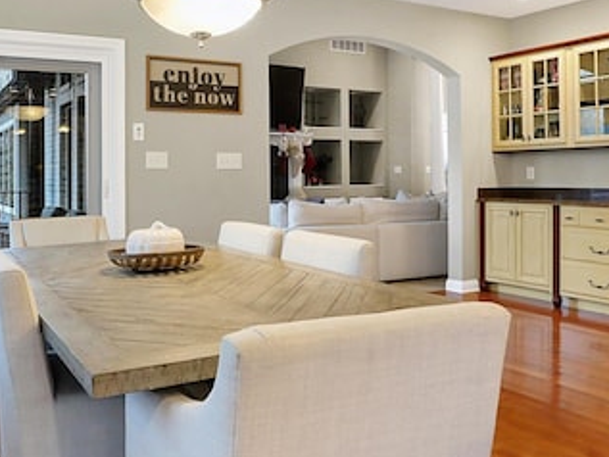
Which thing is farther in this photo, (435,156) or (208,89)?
(435,156)

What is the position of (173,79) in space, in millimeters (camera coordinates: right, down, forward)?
(-915, -1040, 4259)

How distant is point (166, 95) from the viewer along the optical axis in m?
4.23

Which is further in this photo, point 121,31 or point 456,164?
point 456,164

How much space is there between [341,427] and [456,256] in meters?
5.06

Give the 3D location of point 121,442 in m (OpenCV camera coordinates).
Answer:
(-0.51, 0.59, 1.75)

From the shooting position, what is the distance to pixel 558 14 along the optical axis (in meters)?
5.78

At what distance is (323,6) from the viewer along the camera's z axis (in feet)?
16.1

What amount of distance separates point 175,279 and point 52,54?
2.44 metres

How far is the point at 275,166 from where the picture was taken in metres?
8.48

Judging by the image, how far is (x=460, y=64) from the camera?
584 cm

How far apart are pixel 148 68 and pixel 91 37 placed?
0.44m

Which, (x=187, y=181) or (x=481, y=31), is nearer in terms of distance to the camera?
(x=187, y=181)

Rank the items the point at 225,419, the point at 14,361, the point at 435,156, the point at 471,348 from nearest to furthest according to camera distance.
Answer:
the point at 225,419, the point at 471,348, the point at 14,361, the point at 435,156

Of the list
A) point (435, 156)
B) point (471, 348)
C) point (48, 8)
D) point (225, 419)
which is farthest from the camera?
point (435, 156)

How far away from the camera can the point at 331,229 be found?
582 cm

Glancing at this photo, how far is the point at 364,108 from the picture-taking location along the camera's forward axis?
9583 millimetres

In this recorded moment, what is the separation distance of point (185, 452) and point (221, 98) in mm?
3576

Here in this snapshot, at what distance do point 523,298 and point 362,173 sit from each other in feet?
13.7

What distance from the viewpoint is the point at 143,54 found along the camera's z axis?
13.5ft

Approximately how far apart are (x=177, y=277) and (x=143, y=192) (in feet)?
7.18

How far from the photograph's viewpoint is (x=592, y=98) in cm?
540

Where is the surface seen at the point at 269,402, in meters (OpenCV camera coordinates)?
(-0.06, 0.28, 1.06)
